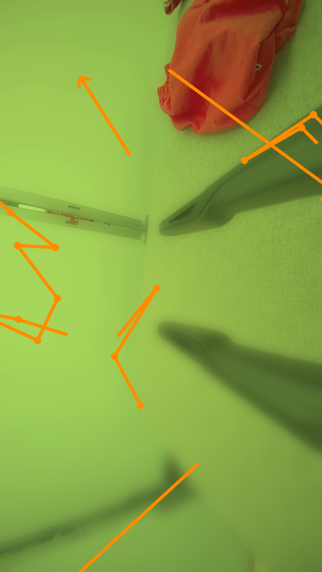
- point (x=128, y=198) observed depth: 77 cm
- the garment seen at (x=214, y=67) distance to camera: 23 cm
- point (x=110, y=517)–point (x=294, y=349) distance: 73 cm
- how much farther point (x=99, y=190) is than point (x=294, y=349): 53 cm
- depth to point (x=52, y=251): 66 cm
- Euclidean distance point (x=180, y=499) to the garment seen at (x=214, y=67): 96 cm
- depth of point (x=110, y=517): 57 cm
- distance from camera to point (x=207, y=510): 60 cm
